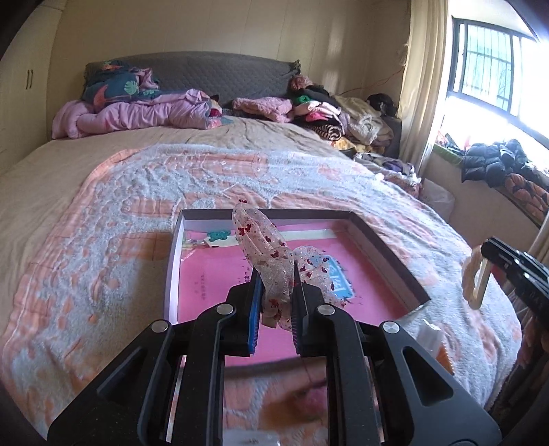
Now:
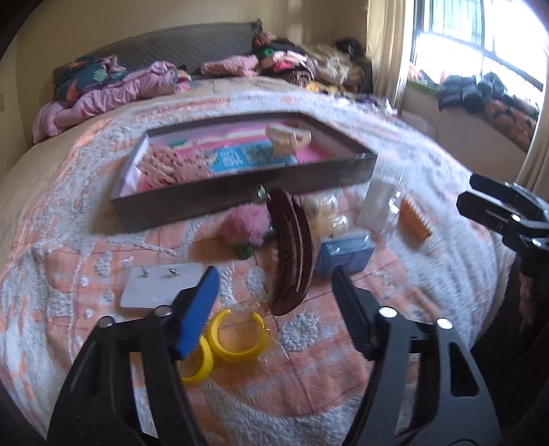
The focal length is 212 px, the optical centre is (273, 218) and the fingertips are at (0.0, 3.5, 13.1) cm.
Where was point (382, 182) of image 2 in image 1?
[429, 329]
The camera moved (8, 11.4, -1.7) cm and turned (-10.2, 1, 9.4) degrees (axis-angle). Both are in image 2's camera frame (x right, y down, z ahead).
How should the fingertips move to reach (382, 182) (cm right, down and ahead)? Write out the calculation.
In image 1: (429, 329)
Lens distortion: too large to triangulate
Depth ≈ 22.0 cm
Right of the camera ≈ 12.5 cm
Down from the camera ≈ -4.2 cm
From the fingertips = (right, down, depth) - fingertips = (12.5, -4.2, 22.0) - (0.0, 3.5, 13.1) = (12.5, -7.7, 8.9) cm
Between the fingers? no
